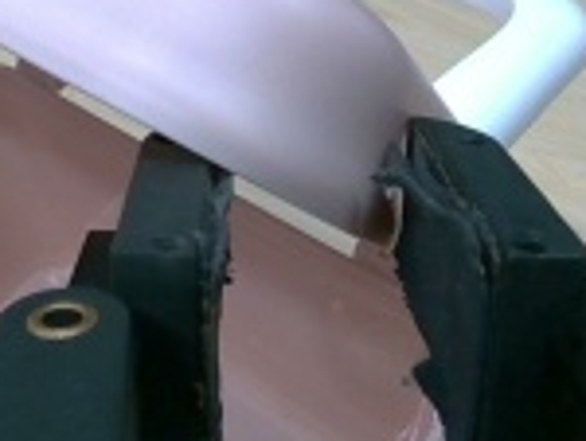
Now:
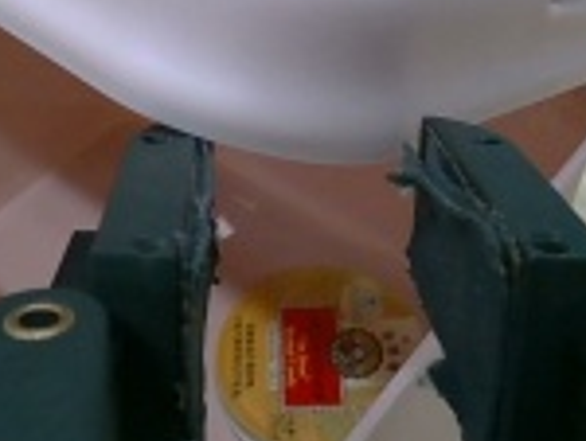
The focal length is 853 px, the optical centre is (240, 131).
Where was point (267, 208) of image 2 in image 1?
hidden
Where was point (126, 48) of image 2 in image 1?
moved
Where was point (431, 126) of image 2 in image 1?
on the gripper
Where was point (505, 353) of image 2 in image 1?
on the gripper
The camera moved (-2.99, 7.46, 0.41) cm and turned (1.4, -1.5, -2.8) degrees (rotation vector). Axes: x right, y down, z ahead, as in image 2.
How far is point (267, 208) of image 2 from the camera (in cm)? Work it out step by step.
Same point in image 1: hidden, so can't triangulate
Depth ≈ 34.6 cm
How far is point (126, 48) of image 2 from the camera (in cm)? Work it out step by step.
Same point in image 1: it moved, so can't triangulate
Depth ≈ 9.2 cm
